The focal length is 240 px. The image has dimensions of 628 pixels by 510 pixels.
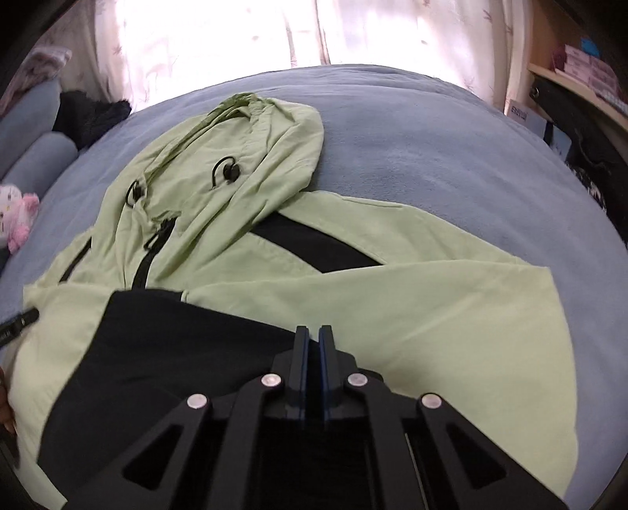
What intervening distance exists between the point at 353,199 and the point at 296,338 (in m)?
0.109

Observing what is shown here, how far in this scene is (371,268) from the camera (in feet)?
0.412

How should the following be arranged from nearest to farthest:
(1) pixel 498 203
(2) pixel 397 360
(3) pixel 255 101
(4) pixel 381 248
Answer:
1. (2) pixel 397 360
2. (4) pixel 381 248
3. (1) pixel 498 203
4. (3) pixel 255 101

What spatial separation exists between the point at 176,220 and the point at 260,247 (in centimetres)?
8.2

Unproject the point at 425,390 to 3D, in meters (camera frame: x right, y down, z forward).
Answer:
(0.050, 0.055, 0.091)

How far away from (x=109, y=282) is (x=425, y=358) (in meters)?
0.213

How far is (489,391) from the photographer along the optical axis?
81 millimetres

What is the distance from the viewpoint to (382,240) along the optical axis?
142mm

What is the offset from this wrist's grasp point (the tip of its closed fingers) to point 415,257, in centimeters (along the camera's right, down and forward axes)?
(5.9, -4.4, 0.5)

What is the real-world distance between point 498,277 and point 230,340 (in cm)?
15.9

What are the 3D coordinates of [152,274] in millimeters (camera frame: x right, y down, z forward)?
(-109, 3, 134)

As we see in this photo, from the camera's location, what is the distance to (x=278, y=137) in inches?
7.84

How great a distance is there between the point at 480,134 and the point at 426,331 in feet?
1.130

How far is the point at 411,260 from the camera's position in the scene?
0.133 metres

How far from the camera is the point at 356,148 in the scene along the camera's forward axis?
22.0 cm

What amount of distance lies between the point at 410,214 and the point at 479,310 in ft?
0.266

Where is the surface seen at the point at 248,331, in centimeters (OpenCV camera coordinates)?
(-3.2, 3.0, 11.1)

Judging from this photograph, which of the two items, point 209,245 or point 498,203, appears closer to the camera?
point 209,245

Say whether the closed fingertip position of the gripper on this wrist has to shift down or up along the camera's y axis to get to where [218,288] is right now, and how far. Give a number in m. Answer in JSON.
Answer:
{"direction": "up", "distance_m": 0.026}

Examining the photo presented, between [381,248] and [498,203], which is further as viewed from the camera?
[498,203]

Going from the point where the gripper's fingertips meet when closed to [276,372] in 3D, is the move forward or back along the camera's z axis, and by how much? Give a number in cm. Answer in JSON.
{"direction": "back", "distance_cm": 4.8}

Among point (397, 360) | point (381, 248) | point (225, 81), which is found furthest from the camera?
point (225, 81)

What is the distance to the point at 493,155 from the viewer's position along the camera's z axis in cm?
22.2

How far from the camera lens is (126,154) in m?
0.303

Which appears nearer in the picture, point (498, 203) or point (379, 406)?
point (379, 406)

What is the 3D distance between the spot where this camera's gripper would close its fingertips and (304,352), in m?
0.036

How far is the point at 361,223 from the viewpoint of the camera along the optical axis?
15.0cm
